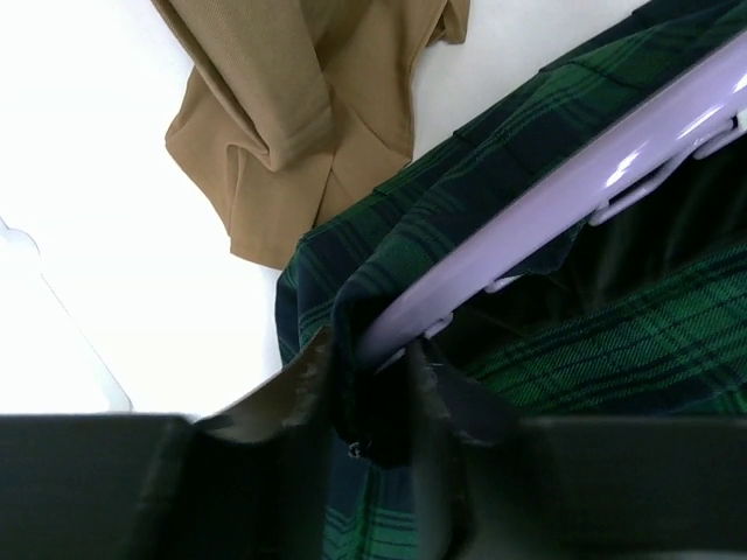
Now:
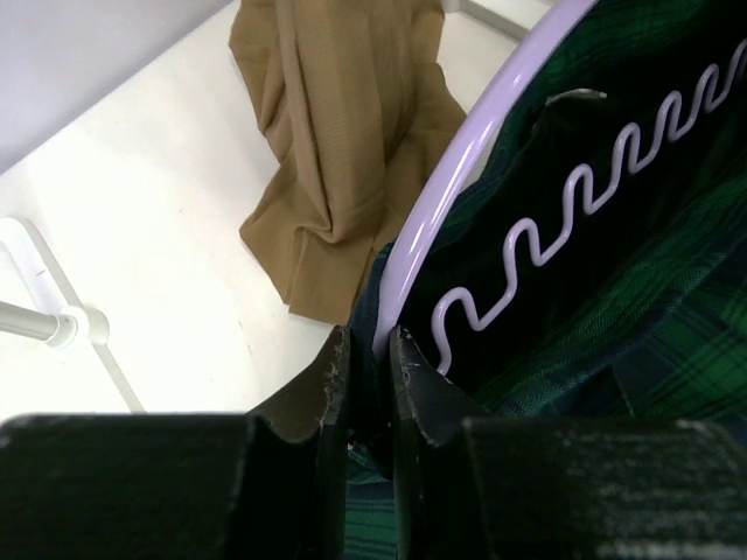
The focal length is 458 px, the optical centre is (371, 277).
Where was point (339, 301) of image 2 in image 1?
[289, 242]
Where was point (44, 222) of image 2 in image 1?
out of view
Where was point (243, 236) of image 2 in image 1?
[170, 146]
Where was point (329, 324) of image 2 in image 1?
[282, 265]
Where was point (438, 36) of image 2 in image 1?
out of view
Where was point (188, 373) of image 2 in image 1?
[131, 311]
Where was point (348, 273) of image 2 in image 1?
[298, 207]
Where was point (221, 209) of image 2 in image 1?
[142, 102]
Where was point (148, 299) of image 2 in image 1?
[75, 219]
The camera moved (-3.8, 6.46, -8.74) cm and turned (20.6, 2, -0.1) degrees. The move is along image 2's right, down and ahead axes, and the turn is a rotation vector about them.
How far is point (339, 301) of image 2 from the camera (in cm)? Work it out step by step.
Match in image 1: (289, 242)
Lens distortion: small
With the camera's turn undone = (289, 242) rotated by (-20.6, -2, 0.1) degrees = (269, 411)
Shift in y = 411 − 301 = 110 px
Pixels from centre = 411 − 277 = 134 px
Depth = (focal length × move down − pixels from centre × move ahead) ÷ shift = (458 × 6.46 − 134 × (-8.74)) ÷ 110 = (2958.68 − (-1171.16)) ÷ 110 = 4129.84 ÷ 110 = 37.5 cm
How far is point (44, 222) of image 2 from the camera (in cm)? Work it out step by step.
Match in image 1: out of view, so can't triangulate
Estimated depth ≈ 51.6 cm
